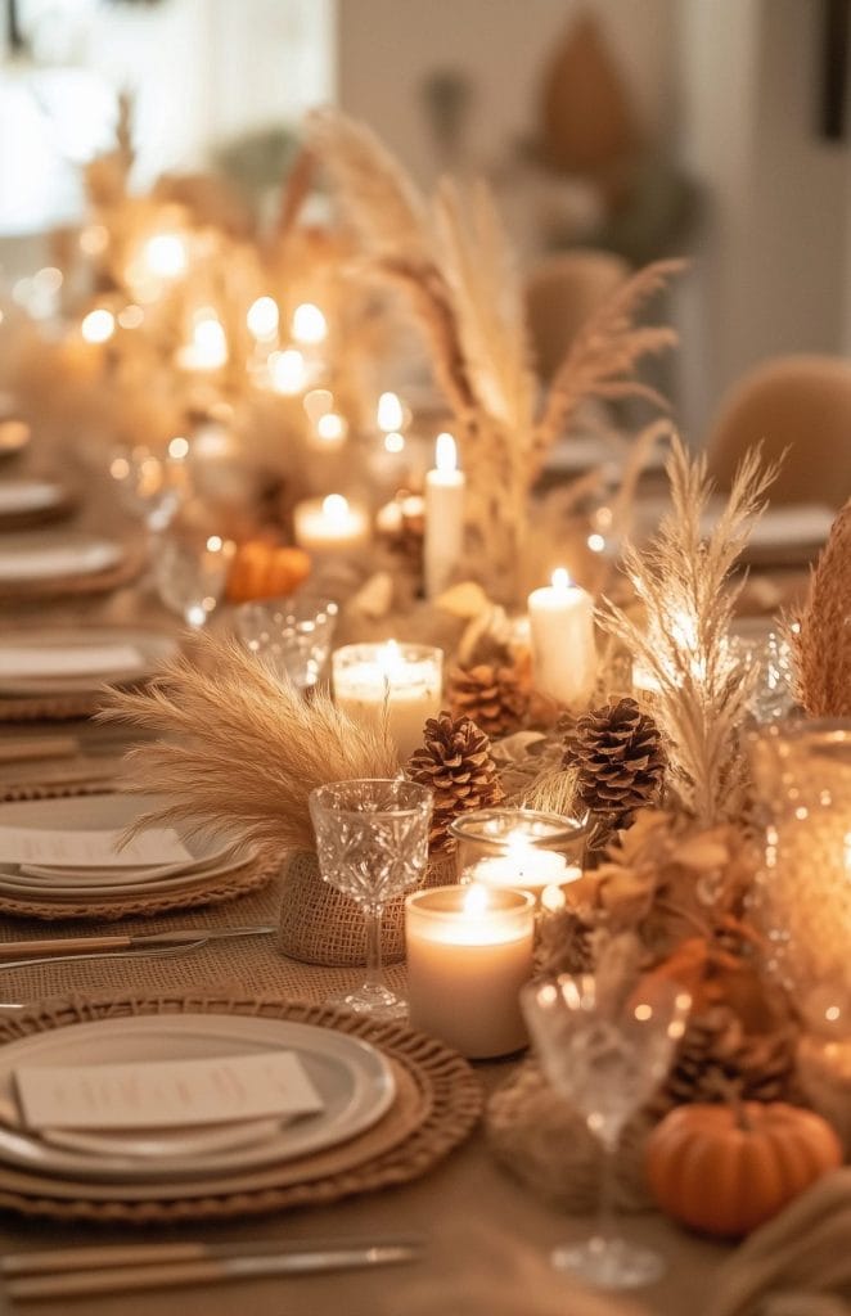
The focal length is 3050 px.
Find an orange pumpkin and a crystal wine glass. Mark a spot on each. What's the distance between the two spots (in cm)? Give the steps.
Orange pumpkin: pixel (737, 1162), depth: about 150.4 cm
Crystal wine glass: pixel (606, 1091), depth: about 147.8 cm
Difference in the image plane: about 7.6 cm
Depth difference = 150.4 - 147.8 = 2.6 cm
Straight-line distance = sqrt(difference in the image plane^2 + depth difference^2) = sqrt(7.6^2 + 2.6^2) = 8.0 cm
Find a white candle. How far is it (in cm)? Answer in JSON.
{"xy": [469, 967], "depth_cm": 173.3}
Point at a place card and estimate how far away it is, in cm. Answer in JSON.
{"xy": [166, 1091], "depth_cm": 162.8}
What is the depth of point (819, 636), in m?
1.846
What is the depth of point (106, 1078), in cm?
164.6
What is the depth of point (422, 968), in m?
1.748
